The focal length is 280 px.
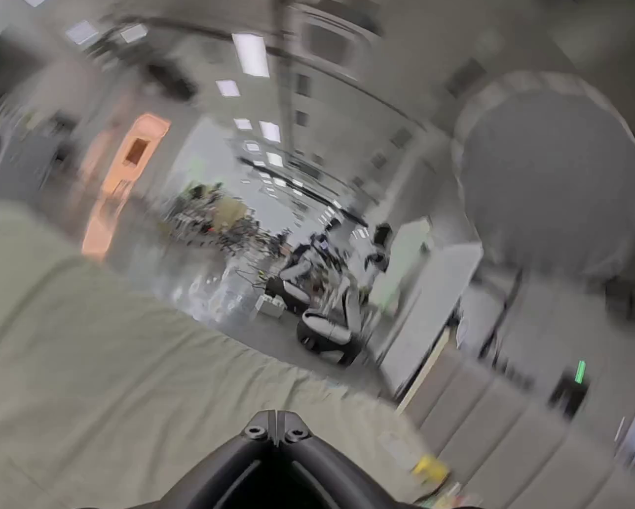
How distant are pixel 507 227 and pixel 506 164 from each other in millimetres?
244

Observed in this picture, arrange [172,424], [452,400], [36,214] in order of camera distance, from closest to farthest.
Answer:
[172,424] → [452,400] → [36,214]

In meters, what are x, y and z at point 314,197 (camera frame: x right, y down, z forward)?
(-0.057, -1.204, 5.865)

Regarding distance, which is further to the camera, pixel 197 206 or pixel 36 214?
pixel 197 206

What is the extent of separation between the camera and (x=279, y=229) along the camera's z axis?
18.977 feet

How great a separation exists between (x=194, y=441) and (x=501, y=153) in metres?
1.315

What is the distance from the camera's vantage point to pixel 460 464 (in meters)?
0.584

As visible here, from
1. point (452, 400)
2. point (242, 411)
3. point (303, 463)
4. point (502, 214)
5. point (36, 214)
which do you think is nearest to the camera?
point (303, 463)

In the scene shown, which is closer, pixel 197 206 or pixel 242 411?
pixel 242 411

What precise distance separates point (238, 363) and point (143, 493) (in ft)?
1.849

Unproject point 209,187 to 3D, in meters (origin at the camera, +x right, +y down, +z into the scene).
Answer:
(-2.264, -1.499, 5.621)

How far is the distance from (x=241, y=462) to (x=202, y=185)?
6.233 m

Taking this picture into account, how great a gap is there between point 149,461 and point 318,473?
449 mm

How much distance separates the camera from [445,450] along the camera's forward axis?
668mm

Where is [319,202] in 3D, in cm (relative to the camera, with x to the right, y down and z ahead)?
(6.5, -109.7, 586.6)

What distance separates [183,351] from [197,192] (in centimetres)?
554.1

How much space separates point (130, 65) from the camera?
14.322ft

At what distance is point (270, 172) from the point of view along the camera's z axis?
19.205 feet

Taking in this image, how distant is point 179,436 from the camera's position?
404 mm

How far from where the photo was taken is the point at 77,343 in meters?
0.445

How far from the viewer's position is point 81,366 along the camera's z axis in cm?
39.6

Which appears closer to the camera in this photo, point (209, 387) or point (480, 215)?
point (209, 387)

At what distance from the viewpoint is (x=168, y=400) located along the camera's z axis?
19.15 inches
